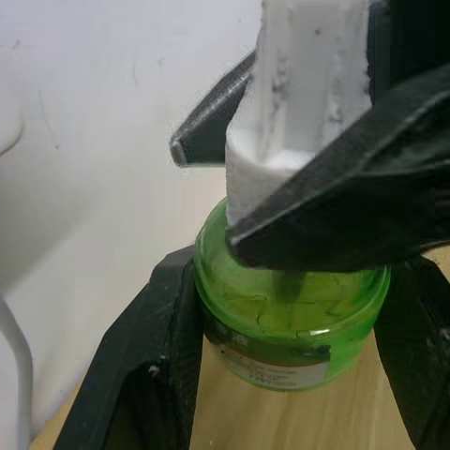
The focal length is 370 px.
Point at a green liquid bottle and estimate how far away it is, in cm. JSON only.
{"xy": [287, 330], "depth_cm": 6.6}
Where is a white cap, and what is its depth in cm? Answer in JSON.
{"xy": [283, 98], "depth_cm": 5.1}
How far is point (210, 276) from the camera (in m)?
0.073
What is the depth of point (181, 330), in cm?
6.4
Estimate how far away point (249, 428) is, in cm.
22.8
